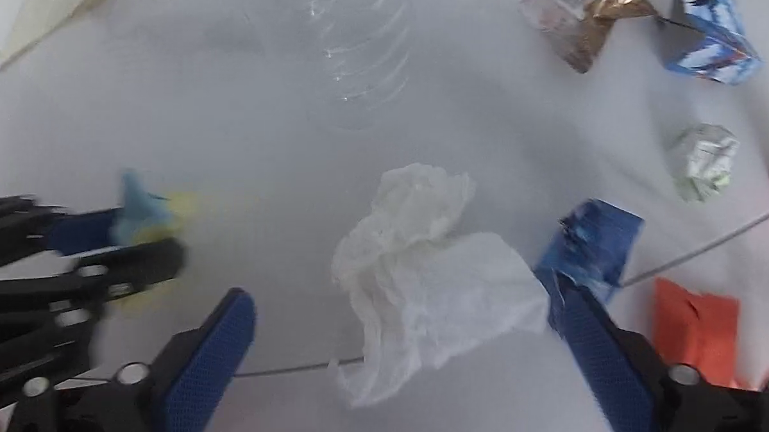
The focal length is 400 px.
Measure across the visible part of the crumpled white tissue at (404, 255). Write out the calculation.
Real span ≈ 7.4 cm
Edges: (376, 193), (450, 359)
Span in the image = √((450 − 376)² + (359 − 193)²) = 182 px
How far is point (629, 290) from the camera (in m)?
0.151
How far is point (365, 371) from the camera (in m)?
0.134
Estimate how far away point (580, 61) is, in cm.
18.5
